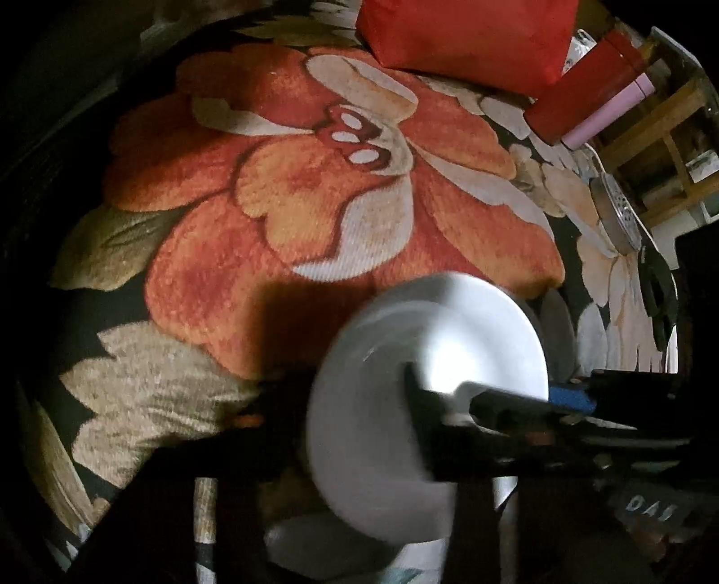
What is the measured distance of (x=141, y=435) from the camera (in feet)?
0.303

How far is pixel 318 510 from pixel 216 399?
76 mm

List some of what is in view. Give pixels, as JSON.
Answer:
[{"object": "red cushion", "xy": [467, 35]}, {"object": "perforated metal disc", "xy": [618, 215]}, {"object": "red cylinder", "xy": [579, 85]}]

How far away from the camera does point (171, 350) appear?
109 mm

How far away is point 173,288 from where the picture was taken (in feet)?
0.377

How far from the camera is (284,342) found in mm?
127

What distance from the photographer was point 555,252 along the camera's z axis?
209 mm

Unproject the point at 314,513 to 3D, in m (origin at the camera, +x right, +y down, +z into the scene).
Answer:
(-0.022, 0.109, 0.109)

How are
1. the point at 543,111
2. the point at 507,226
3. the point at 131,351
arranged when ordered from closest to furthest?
1. the point at 131,351
2. the point at 507,226
3. the point at 543,111

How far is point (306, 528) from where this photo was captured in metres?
0.105

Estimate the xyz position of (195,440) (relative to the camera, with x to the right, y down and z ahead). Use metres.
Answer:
(-0.078, 0.067, 0.102)

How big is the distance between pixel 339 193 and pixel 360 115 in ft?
0.268

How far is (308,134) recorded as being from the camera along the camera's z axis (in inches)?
6.21

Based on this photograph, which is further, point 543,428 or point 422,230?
point 422,230

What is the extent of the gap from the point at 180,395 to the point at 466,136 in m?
0.285

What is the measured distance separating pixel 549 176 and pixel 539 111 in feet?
0.347

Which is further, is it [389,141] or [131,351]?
[389,141]

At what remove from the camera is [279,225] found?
13.8 centimetres
